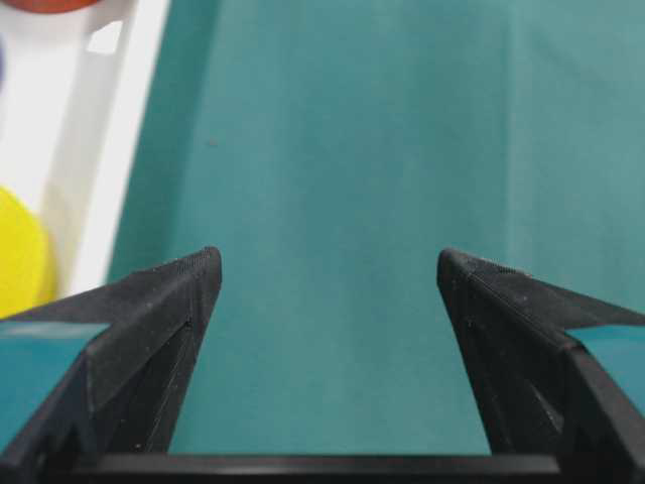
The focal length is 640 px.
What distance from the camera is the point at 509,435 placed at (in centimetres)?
12.2

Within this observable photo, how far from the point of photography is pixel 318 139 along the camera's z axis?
278mm

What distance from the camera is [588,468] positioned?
0.083 m

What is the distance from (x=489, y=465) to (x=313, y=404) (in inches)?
6.83

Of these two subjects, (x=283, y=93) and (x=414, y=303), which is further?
(x=283, y=93)

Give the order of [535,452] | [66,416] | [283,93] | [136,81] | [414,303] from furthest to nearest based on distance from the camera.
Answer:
1. [283,93]
2. [414,303]
3. [136,81]
4. [535,452]
5. [66,416]

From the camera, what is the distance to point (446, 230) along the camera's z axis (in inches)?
10.66

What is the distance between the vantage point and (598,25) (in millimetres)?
309

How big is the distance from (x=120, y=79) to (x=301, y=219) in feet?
0.292

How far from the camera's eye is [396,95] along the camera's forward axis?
288mm

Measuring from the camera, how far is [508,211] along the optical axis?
27.6 cm

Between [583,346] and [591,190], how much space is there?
0.211 metres

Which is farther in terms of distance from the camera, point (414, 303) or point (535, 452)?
point (414, 303)

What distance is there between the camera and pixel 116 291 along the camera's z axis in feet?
0.414

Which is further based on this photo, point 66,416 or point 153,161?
point 153,161

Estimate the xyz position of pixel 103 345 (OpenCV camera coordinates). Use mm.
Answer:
(-33, 17, 102)

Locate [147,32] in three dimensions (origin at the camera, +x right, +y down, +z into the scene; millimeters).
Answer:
(-62, -78, 242)

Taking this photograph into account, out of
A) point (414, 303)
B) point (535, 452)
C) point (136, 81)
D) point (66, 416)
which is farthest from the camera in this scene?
point (414, 303)

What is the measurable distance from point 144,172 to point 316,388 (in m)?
0.113

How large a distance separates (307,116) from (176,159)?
60 mm

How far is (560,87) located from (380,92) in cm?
8.5

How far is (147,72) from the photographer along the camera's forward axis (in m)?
0.238

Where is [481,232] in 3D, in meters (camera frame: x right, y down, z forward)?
(0.071, -0.002, 0.272)
